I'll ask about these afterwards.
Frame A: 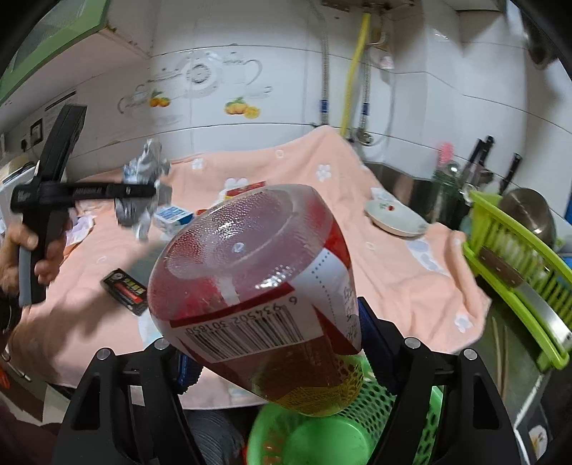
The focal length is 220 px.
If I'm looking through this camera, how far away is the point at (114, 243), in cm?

41.6 centimetres

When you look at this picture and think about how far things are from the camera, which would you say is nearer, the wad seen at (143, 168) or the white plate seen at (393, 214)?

the wad

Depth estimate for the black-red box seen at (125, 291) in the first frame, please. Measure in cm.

27.6 centimetres

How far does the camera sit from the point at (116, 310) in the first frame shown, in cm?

26.5 centimetres

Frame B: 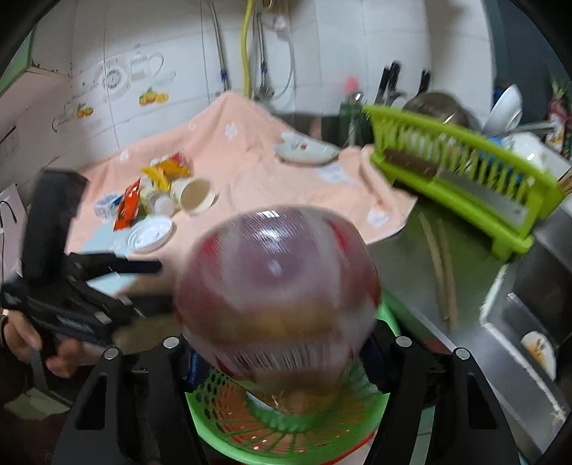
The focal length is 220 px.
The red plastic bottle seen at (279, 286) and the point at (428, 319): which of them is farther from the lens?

the point at (428, 319)

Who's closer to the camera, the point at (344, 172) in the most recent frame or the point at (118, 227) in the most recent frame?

the point at (118, 227) in the most recent frame

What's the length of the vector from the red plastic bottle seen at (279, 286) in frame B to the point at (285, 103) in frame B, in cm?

84.9 centimetres

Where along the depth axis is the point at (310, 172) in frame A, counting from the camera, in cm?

58.3 centimetres

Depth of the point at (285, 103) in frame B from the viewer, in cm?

71.3 centimetres

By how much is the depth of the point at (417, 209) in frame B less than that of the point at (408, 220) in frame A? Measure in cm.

17.3 centimetres

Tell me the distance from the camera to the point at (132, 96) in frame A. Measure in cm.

40.7 centimetres

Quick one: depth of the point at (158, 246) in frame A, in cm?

41.8 centimetres

